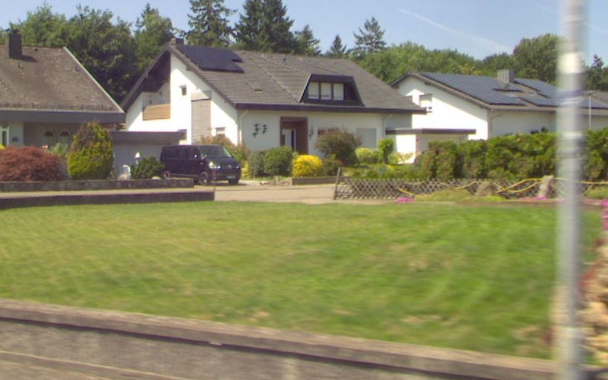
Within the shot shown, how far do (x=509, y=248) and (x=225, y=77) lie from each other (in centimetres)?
3854

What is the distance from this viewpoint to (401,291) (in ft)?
23.6

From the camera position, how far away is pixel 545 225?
1054cm

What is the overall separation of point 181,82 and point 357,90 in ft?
37.7

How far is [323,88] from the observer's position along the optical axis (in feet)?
158

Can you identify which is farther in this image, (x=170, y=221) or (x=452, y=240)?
(x=170, y=221)

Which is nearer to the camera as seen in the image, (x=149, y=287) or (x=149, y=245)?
(x=149, y=287)

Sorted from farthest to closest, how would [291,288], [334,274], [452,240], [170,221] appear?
[170,221], [452,240], [334,274], [291,288]

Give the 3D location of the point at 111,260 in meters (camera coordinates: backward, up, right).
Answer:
(-9.18, -0.88, -2.45)

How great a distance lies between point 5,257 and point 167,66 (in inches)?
1581

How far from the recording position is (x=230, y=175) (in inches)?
1365

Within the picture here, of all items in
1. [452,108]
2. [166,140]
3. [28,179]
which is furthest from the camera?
[452,108]

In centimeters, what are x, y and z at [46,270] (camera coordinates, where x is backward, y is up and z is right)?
(-859, -95, -311)

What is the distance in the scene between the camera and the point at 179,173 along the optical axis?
35.8m

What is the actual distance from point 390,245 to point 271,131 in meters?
35.7

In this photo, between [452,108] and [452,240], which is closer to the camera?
[452,240]

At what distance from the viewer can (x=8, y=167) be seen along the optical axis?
93.5 ft

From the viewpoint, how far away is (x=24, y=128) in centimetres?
3370

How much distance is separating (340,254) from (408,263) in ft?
3.05

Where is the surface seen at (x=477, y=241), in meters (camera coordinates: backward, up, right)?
(-9.22, -0.57, 1.99)

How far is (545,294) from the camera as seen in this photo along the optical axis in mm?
6832

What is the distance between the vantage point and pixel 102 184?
2994cm

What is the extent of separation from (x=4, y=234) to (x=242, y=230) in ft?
13.6
